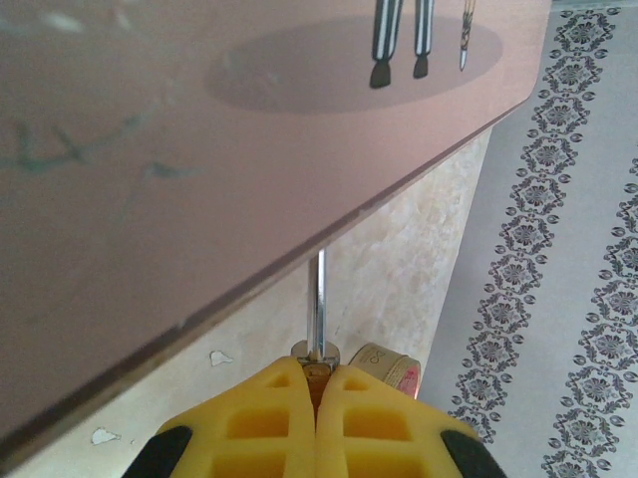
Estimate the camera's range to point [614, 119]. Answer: 52.9 cm
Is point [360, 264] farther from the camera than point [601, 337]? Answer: Nope
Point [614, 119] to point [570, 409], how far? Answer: 39.9 cm
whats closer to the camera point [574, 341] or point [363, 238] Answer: Point [363, 238]
